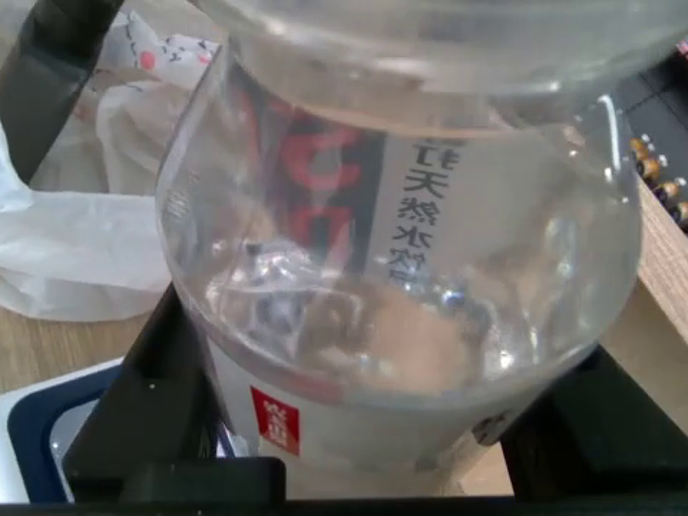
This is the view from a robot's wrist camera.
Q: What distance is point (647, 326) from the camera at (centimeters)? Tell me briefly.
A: Seen from the camera, point (647, 326) lies at a depth of 24.7 cm.
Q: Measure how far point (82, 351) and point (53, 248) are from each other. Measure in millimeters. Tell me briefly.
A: In the real scene, point (82, 351) and point (53, 248) are separated by 65 mm, point to point.
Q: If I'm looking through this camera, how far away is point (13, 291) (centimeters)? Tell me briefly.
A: Looking through the camera, point (13, 291) is about 21.2 cm away.
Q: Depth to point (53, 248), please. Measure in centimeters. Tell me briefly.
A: From the lens, point (53, 248) is about 19.3 cm away.
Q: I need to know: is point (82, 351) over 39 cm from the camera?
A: No.
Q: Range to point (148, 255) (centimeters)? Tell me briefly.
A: From where the picture was taken, point (148, 255) is about 21.8 cm away.
